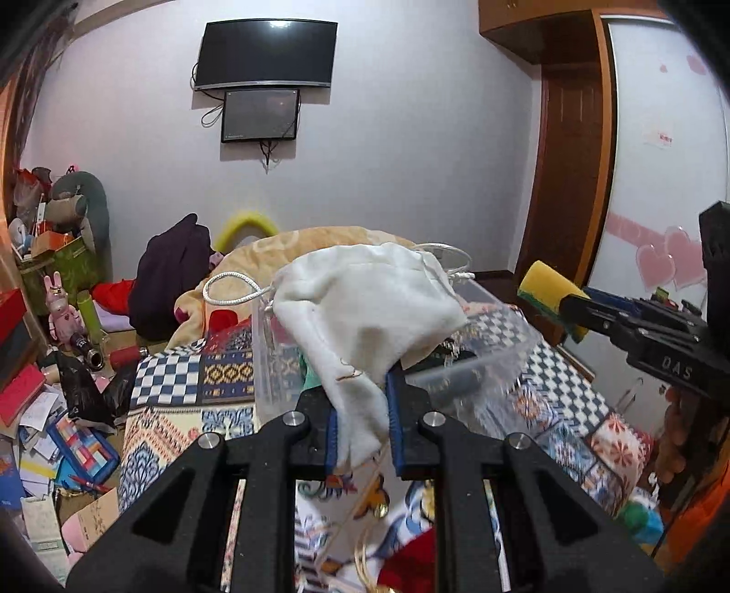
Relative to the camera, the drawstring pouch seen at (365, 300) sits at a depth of 11.1 centimetres.
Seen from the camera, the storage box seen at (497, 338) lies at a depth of 28.8 centimetres.
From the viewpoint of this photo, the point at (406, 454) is 6.5 centimetres away.
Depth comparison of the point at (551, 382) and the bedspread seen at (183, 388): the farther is the point at (551, 382).
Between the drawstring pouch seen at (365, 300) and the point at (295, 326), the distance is 2.9 centimetres.
